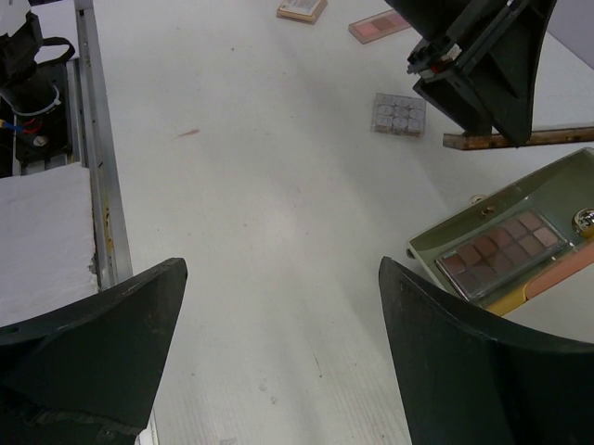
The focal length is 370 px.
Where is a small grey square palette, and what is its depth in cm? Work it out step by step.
Position in the image: (399, 113)
Endpoints: (372, 111), (425, 118)
Size in pixels = √((425 - 372)² + (118 - 111)²) = 53 px
True size ≈ 7.1 cm
Depth = focal length · true size / size in pixels = 370 · 7.1 / 53 = 49.6 cm
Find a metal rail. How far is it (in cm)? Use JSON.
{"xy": [97, 185], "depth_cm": 47.0}
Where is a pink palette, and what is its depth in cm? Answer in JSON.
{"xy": [379, 26], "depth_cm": 59.6}
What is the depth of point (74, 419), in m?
0.077
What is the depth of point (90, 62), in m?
0.597
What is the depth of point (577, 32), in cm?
54.6
